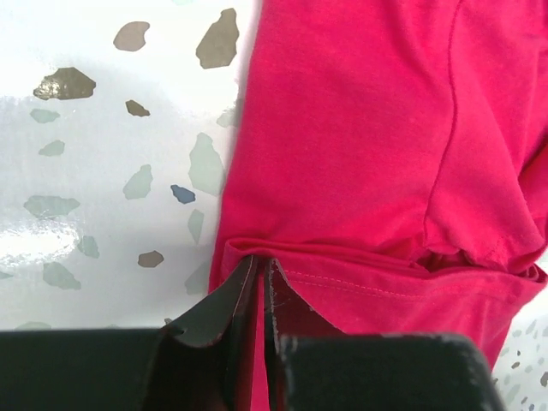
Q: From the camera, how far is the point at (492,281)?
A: 19.6 centimeters.
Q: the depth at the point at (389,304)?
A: 17.7 centimeters.
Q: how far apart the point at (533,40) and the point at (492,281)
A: 13.4 centimeters.
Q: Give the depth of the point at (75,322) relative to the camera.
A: 13.9 centimeters.
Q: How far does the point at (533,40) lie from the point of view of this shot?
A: 17.6 centimeters.
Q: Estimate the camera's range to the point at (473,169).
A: 17.0 centimeters.
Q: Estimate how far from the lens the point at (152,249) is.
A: 14.3 centimeters.
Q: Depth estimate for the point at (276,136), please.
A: 14.4 centimeters.
